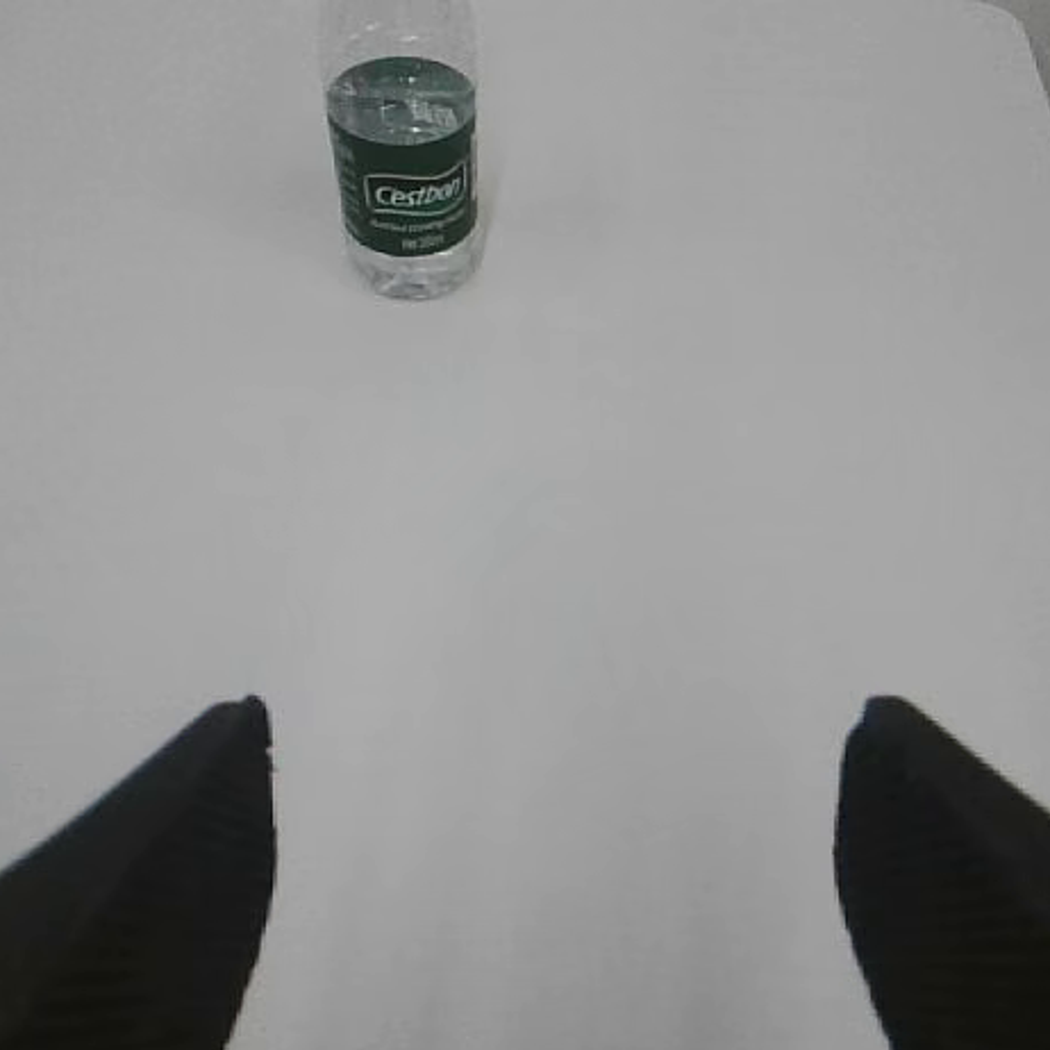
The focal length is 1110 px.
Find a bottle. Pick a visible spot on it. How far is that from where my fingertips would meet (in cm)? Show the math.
Where the fingertips would meet: at (551, 738), depth: about 12.1 cm
Bottle: at (398, 57), depth: about 40.3 cm
Forward = object depth - fingertip depth = 40.3 - 12.1 = 28.2 cm
Right of the fingertips: about -5.8 cm
Down from the fingertips: about -18.6 cm
Straight-line distance = sqrt(forward^2 + right^2 + down^2) = sqrt(28.2^2 + (-5.8)^2 + (-18.6)^2) = 34.3 cm
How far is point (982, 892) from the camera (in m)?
0.087
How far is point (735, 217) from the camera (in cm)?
52.7
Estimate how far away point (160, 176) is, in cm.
53.0
